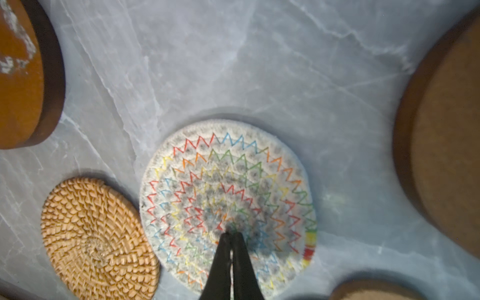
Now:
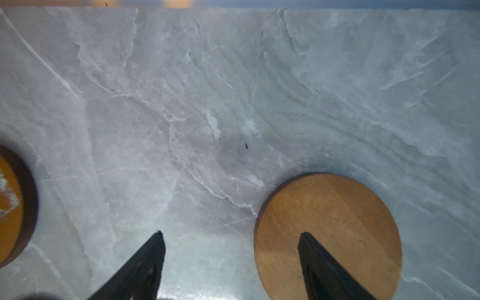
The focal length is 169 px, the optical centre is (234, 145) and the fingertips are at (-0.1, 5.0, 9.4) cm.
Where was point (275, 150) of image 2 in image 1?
out of view
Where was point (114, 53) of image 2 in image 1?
out of view
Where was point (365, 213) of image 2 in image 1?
out of view
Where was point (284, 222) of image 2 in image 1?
out of view
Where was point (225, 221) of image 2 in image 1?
[341, 81]
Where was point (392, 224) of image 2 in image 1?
out of view
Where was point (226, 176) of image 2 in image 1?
out of view
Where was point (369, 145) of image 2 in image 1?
out of view
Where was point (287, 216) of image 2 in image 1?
out of view
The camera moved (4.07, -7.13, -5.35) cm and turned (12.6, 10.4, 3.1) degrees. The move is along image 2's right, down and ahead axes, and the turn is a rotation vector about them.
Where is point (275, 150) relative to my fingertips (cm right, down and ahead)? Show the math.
Same point in image 1: out of view, so can't triangulate
Estimated depth ≈ 14.3 cm
Right of the camera = (x - centre x) * depth / focal length = (275 - 234) * 14.3 / 169 = 3.5 cm
Down from the camera = (y - centre y) * depth / focal length = (150 - 145) * 14.3 / 169 = 0.4 cm
Offset = (right, down, depth) - fingertips = (3.5, 0.4, 14.3) - (-0.1, 5.0, 9.4) = (3.6, -4.6, 4.9) cm
Between the fingers? no
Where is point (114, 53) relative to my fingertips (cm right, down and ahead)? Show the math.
Same point in image 1: out of view, so can't triangulate
Estimated depth ≈ 15.2 cm
Right of the camera ≈ -10.8 cm
Down from the camera ≈ -7.7 cm
Offset = (right, down, depth) - fingertips = (-10.8, -7.7, 15.2) - (-0.1, 5.0, 9.4) = (-10.7, -12.7, 5.8) cm
Between the fingers? no
